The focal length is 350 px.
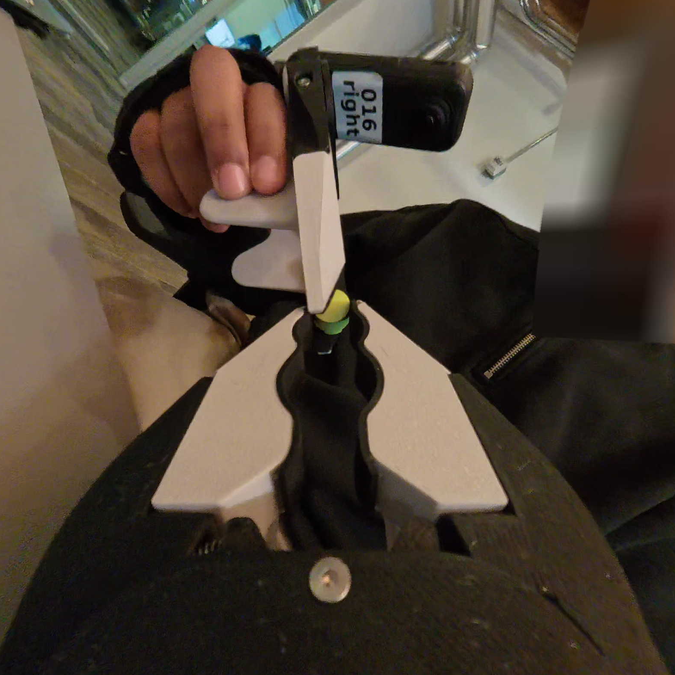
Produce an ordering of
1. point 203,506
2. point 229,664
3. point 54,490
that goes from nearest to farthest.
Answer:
point 229,664
point 203,506
point 54,490

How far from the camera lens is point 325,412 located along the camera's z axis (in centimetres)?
27.0

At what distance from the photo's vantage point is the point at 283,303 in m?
0.329

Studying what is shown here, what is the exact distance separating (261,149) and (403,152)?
125.21 inches

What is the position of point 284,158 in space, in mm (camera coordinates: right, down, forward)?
(-24, -79, 155)

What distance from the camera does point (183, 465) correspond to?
0.070 m

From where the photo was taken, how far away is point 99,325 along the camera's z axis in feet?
0.541

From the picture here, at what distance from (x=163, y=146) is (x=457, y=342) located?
24.7cm

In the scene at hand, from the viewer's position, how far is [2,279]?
0.133 metres

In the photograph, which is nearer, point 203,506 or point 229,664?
point 229,664

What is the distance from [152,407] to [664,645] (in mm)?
365

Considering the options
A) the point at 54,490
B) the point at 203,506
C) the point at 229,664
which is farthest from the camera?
the point at 54,490

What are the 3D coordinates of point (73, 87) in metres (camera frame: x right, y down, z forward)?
(-1.595, -1.507, 2.118)

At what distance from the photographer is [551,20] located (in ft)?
8.130

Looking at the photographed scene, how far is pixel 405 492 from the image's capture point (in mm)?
67

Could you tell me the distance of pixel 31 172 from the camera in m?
0.185

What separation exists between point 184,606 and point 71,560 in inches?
0.91

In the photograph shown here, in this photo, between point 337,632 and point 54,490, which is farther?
point 54,490

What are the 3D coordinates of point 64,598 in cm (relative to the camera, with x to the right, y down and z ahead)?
(-4.0, 3.9, 5.0)

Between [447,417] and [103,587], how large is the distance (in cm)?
7.1

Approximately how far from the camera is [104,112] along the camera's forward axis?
2.355 m
